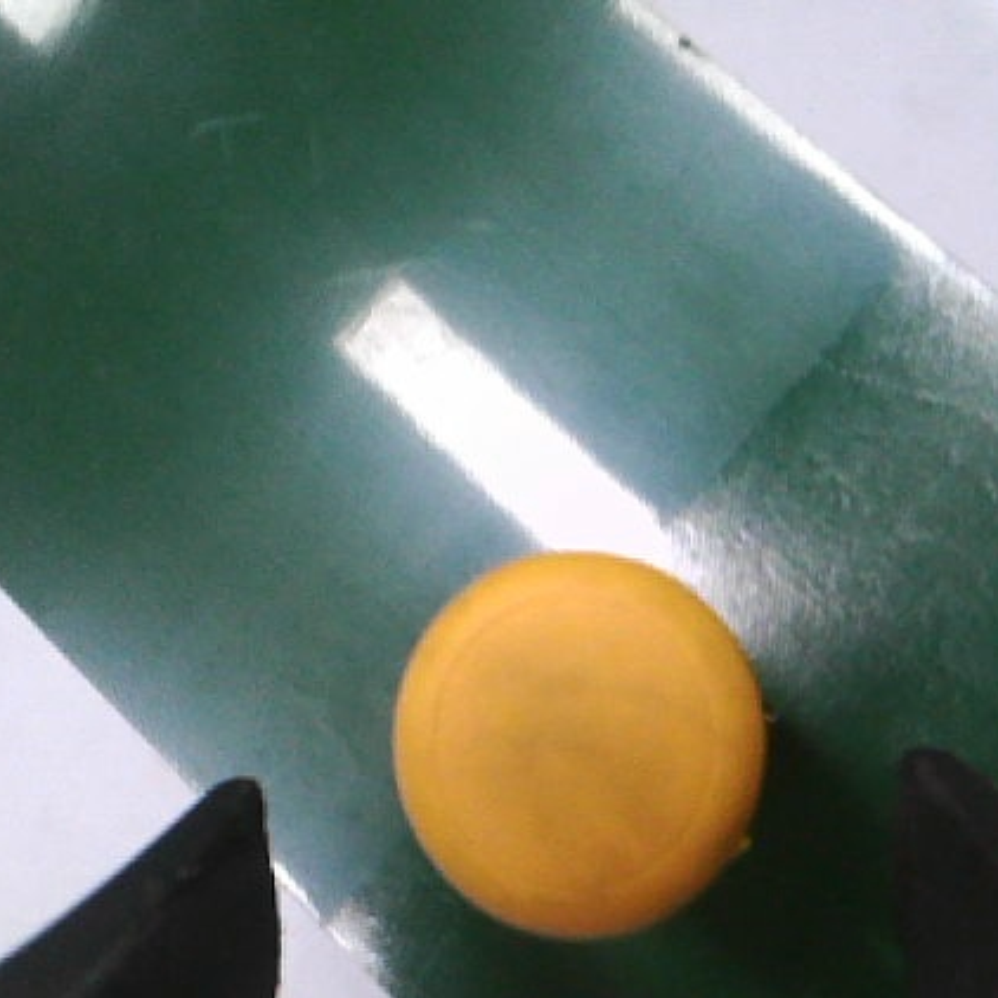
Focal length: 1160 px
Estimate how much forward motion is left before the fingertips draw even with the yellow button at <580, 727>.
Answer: about 2.2 centimeters
